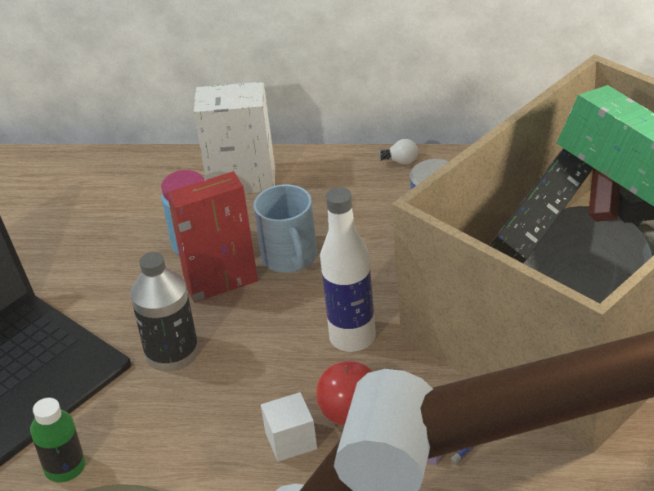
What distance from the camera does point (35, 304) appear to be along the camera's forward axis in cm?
186.2

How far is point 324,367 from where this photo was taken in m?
1.742

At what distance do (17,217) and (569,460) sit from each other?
0.899 m

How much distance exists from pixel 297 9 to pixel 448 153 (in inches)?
12.14

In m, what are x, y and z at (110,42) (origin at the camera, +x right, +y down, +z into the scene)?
(-0.325, -0.306, 2.081)

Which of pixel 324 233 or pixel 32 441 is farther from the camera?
pixel 324 233

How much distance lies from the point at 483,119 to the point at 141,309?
66.9cm

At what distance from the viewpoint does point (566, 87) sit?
1.791m

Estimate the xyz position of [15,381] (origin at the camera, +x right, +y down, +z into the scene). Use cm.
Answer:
(-39.5, 17.2, 175.1)

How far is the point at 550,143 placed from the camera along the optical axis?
5.978ft

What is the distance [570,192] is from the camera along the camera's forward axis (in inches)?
66.68

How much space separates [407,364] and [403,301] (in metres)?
0.080

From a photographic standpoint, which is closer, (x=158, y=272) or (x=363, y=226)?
(x=158, y=272)

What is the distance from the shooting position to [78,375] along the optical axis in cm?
175.2

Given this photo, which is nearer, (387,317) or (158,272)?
(158,272)

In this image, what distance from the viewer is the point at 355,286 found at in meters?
1.690

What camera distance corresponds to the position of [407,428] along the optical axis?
123.5 centimetres

